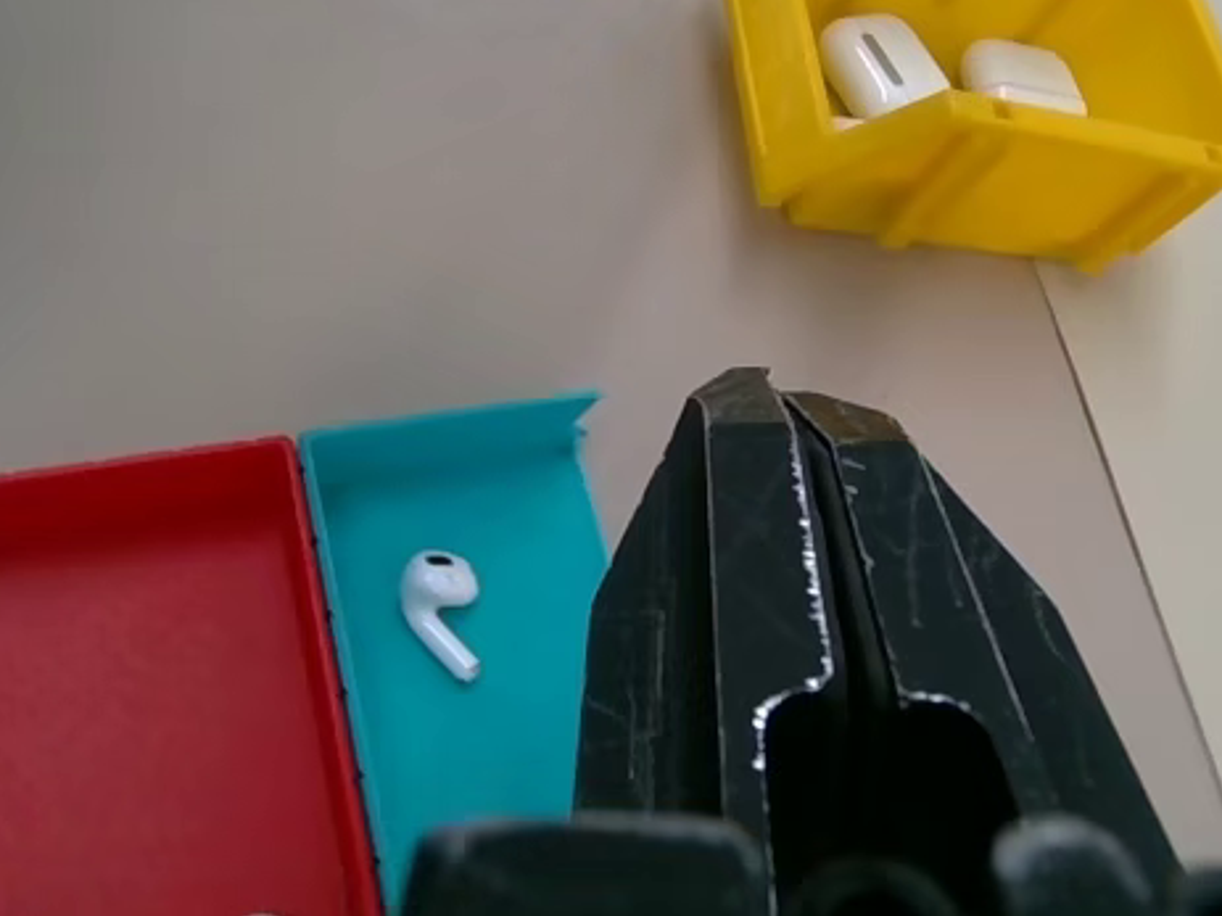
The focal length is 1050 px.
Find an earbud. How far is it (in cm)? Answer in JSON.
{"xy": [439, 579], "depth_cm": 23.5}
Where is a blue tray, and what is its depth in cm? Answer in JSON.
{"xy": [481, 481], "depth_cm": 26.0}
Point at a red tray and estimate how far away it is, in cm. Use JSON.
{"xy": [133, 758], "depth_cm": 20.6}
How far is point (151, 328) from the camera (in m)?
0.251
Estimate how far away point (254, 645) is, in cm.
22.4
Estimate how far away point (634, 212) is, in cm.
32.5
